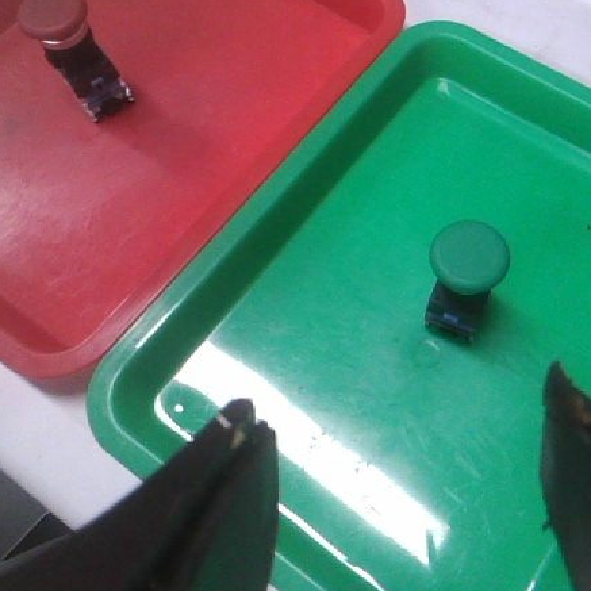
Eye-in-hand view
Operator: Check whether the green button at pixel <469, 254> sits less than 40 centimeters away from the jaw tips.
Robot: Yep
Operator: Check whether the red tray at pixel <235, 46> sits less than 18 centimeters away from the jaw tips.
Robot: Nope
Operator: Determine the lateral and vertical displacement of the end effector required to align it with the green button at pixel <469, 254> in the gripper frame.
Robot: Right: 3.2 centimeters / down: 3.7 centimeters
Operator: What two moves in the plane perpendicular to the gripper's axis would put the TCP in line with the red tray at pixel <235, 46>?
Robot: Left: 11.3 centimeters / up: 4.7 centimeters
